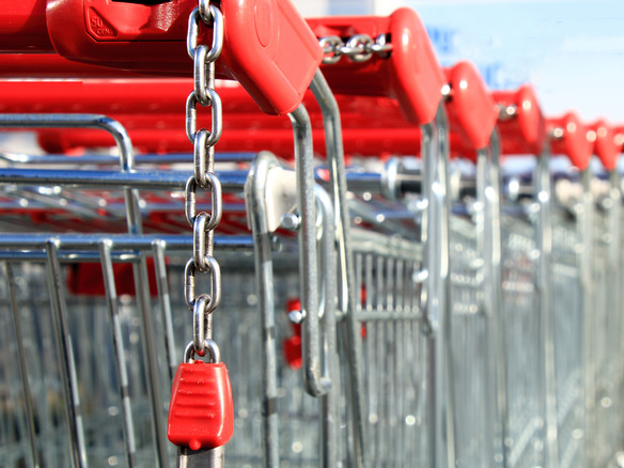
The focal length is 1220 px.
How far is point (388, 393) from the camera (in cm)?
92.1
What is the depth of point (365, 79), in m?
0.77
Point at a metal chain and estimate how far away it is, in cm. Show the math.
Location: (353, 48)
Edges: (323, 49), (390, 45)
Span in the image = sqrt((390 - 323)^2 + (49 - 45)^2) = 67 px
Actual span ≈ 4.1 cm
Distance from the camera = focal length * actual span / span in the image = 1220 * 4.1 / 67 = 74.7 cm
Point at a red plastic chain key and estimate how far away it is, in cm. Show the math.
Location: (201, 406)
Edges: (198, 449), (203, 362)
Span in the image = sqrt((203 - 198)^2 + (449 - 362)^2) = 87 px
Actual span ≈ 4.0 cm
Distance from the camera = focal length * actual span / span in the image = 1220 * 4.0 / 87 = 56.1 cm
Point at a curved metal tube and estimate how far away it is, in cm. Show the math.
Location: (345, 256)
Edges: (320, 71), (361, 465)
Span in the image = sqrt((361 - 320)^2 + (465 - 71)^2) = 396 px
Actual span ≈ 25.0 cm
Distance from the camera = focal length * actual span / span in the image = 1220 * 25.0 / 396 = 77.0 cm
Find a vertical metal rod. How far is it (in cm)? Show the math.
Location: (494, 286)
Edges: (494, 129), (500, 463)
Span in the image = sqrt((500 - 494)^2 + (463 - 129)^2) = 334 px
Actual span ≈ 28.7 cm
Distance from the camera = focal length * actual span / span in the image = 1220 * 28.7 / 334 = 104.8 cm
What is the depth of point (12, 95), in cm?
98.1
